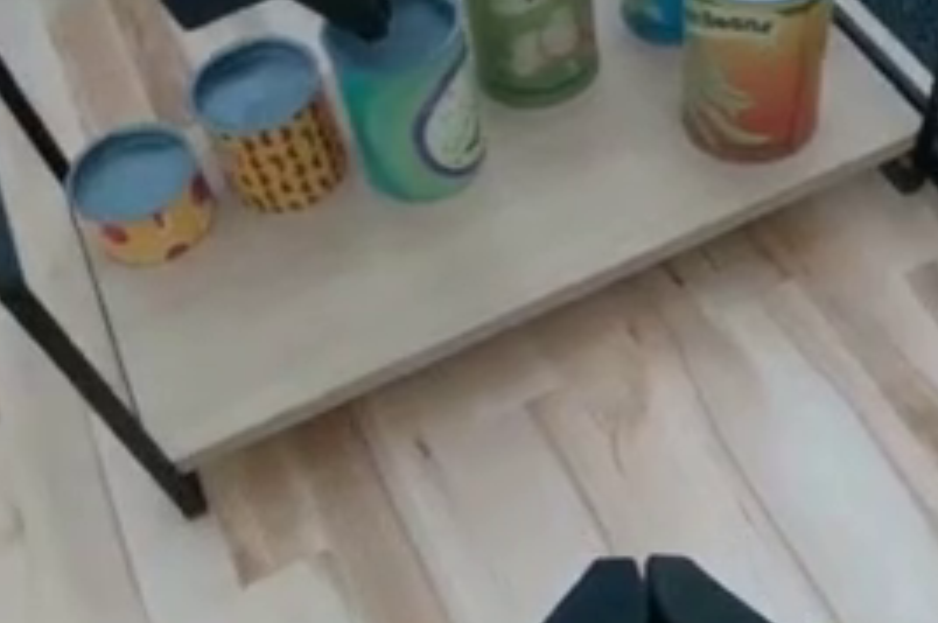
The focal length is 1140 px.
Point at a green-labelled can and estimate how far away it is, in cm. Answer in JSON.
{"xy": [404, 75], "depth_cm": 51.2}
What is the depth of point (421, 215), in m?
0.56
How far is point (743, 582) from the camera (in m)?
0.50
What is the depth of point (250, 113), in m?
0.54
